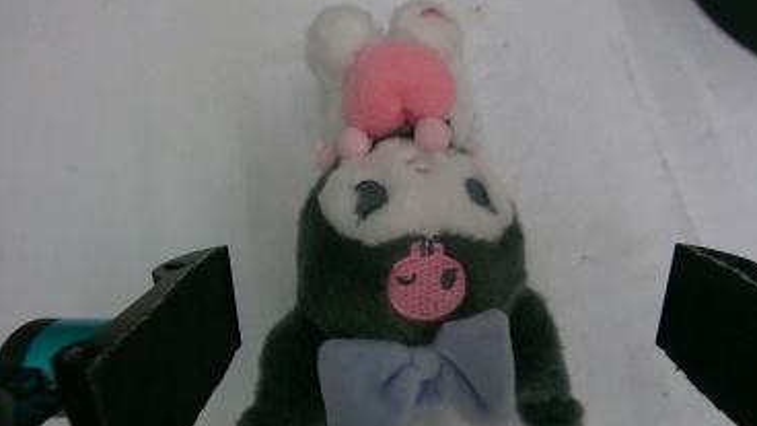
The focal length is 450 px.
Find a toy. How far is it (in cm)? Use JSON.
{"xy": [416, 330], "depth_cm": 10.4}
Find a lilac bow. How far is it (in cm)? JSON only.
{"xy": [385, 377], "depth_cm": 10.2}
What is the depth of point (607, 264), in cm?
16.0
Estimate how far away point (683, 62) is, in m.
0.183
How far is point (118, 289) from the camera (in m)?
0.154
